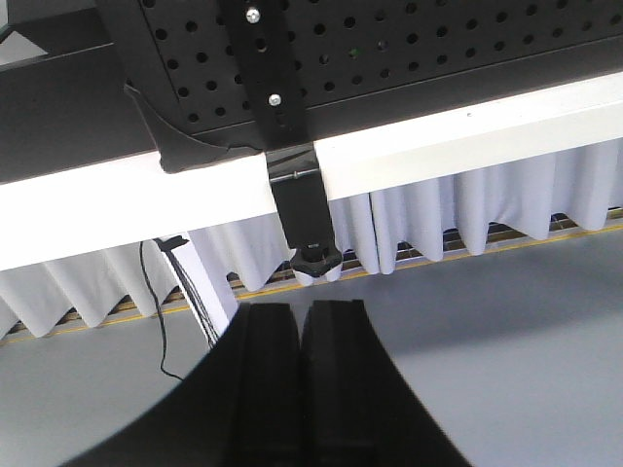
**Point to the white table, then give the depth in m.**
467,122, 0.28 m

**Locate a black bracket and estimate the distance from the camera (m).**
297,195, 0.28 m

